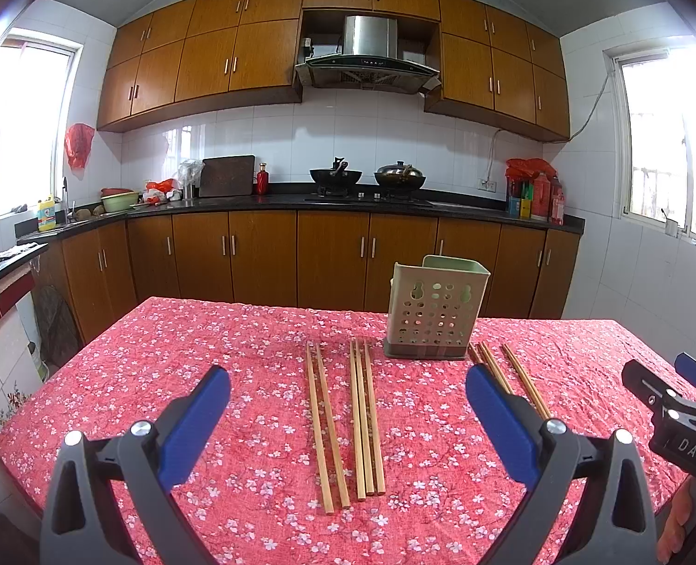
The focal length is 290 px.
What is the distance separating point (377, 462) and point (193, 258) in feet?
5.132

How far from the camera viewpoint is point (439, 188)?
1.929 m

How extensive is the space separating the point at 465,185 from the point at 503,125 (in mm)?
600

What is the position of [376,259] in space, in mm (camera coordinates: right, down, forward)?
(149, -125, 1512)

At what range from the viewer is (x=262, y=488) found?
0.189 m

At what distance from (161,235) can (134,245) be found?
0.249 m

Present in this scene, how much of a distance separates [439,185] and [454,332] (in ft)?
5.912

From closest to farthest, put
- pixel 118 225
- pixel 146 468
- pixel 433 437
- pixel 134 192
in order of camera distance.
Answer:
1. pixel 146 468
2. pixel 433 437
3. pixel 118 225
4. pixel 134 192

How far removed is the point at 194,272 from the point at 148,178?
1.109 meters

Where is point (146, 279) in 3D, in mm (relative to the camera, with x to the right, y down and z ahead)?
(-1282, -30, 1486)

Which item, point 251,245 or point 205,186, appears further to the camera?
point 205,186

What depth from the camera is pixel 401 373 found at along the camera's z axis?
366 mm

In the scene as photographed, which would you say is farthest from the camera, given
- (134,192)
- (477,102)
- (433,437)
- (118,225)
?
(134,192)

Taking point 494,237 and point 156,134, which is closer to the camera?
point 494,237

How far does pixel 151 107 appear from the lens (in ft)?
4.249

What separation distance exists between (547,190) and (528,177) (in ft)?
0.605

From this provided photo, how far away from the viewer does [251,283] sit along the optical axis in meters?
1.529

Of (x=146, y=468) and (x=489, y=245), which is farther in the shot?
(x=489, y=245)

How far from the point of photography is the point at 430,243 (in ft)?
4.903

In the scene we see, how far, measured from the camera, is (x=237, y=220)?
55.26 inches

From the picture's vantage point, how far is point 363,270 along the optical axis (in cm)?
153.2

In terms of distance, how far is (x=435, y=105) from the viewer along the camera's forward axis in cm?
157.2

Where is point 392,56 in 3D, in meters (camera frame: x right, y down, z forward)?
(0.275, -1.408, 1.344)
